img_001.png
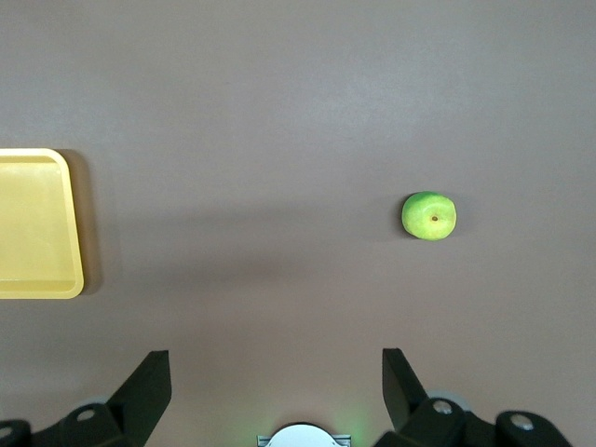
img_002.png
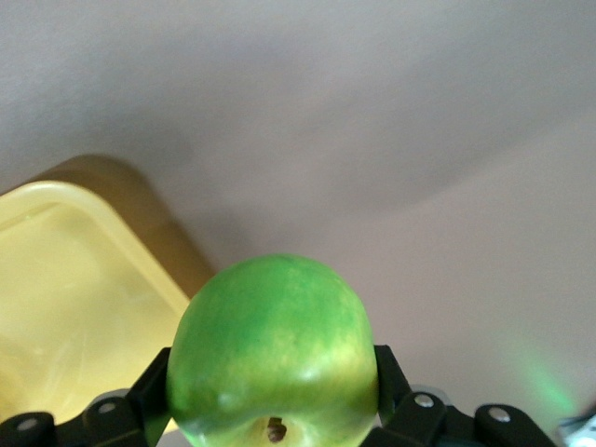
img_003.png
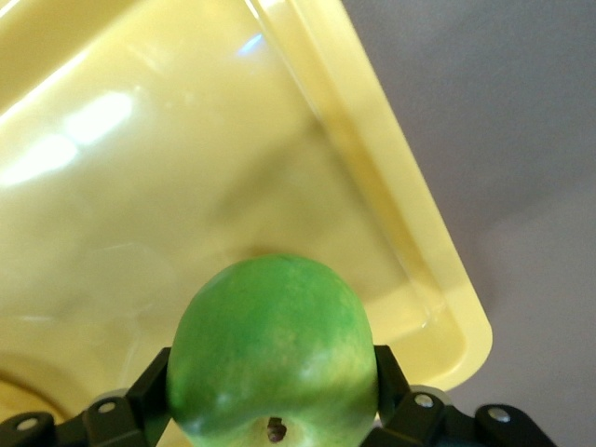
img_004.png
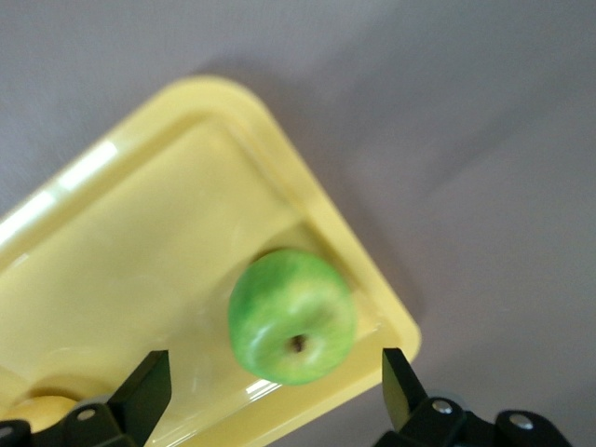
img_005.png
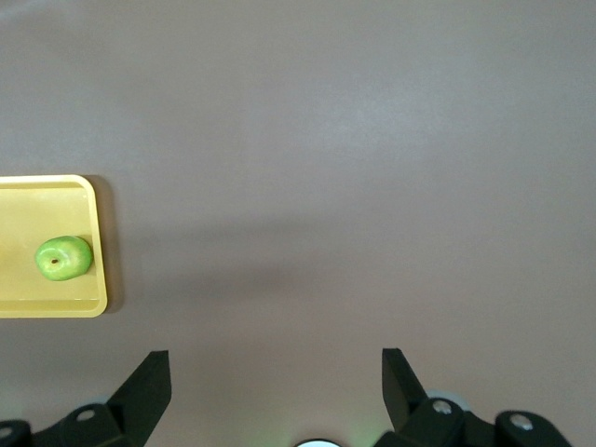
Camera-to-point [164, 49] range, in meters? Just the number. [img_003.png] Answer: 0.138
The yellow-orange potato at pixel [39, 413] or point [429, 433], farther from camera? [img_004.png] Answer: yellow-orange potato at pixel [39, 413]
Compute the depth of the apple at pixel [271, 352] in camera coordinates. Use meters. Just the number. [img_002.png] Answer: 0.114
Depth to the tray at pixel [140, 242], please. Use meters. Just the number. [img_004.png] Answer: 0.237
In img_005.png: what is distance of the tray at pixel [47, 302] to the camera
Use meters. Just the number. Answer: 0.697
